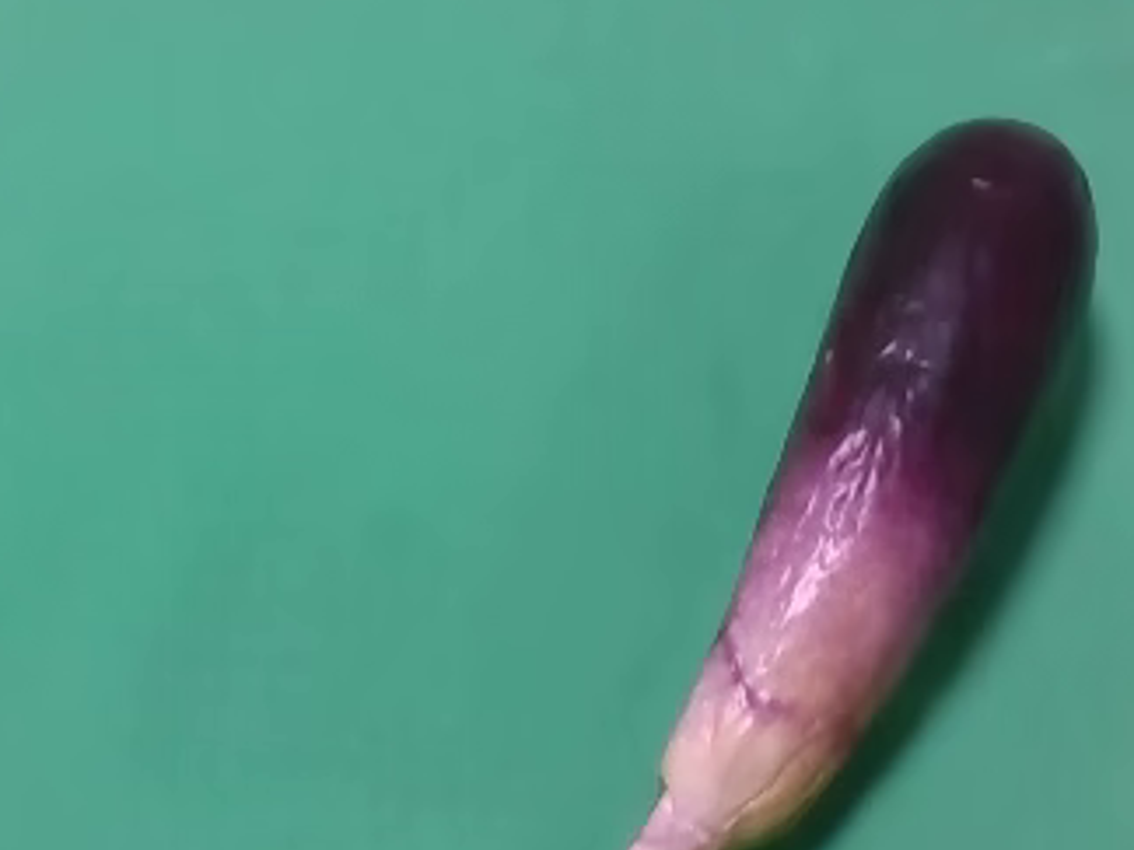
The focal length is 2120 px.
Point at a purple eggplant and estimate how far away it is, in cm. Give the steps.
Position in the image: (876, 498)
Endpoints: (767, 501), (957, 580)
Apparent size = √((957 - 767)² + (580 - 501)²) = 206 px
Real size ≈ 3.4 cm
Distance = focal length · real size / apparent size = 2120 · 3.4 / 206 = 35.0 cm
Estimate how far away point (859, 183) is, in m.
0.43
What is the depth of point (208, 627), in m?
0.37
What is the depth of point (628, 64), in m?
0.45
